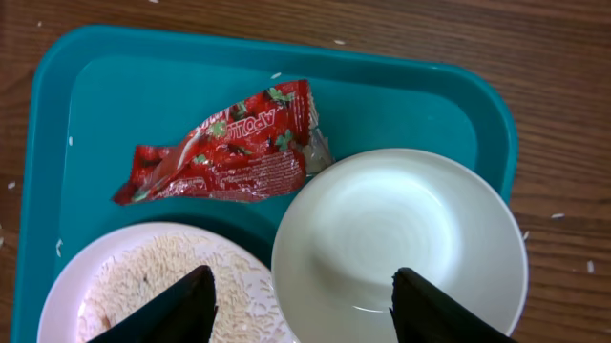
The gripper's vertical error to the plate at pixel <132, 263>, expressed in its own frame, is 0.070 m down.
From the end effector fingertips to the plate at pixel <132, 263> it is 0.159 m.
